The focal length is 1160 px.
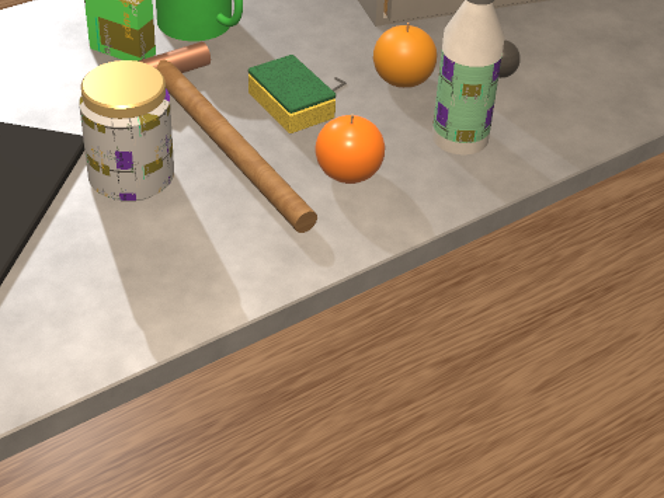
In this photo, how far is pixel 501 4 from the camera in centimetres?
138.7

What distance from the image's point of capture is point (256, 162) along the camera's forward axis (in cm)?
112.4

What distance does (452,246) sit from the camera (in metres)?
1.117

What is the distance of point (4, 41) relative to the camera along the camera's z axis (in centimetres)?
130.8

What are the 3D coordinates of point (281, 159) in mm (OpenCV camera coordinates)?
(-51, -91, 1170)

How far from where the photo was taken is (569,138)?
1.215 meters

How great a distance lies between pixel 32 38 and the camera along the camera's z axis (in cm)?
131.4

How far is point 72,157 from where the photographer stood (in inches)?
44.87

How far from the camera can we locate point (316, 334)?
181.8cm
